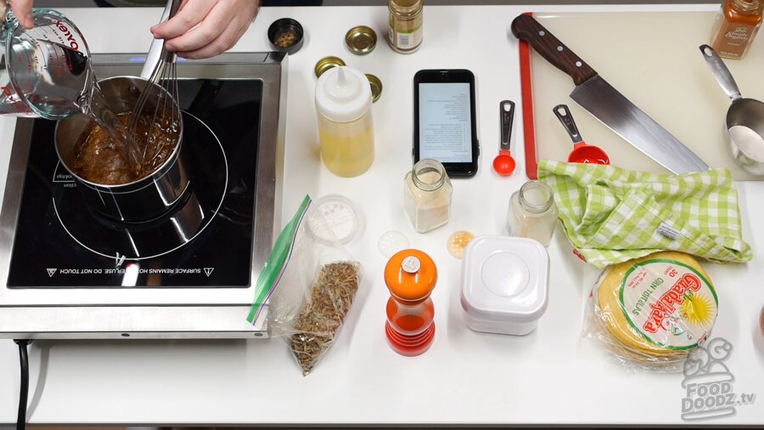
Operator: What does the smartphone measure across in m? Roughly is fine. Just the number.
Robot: 0.07
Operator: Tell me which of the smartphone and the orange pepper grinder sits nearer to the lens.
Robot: orange pepper grinder
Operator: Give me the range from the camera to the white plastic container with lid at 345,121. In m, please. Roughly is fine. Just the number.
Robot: 1.01
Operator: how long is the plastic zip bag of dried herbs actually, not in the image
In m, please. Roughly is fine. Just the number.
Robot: 0.17
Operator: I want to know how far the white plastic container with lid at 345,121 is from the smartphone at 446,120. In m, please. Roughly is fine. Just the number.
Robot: 0.15
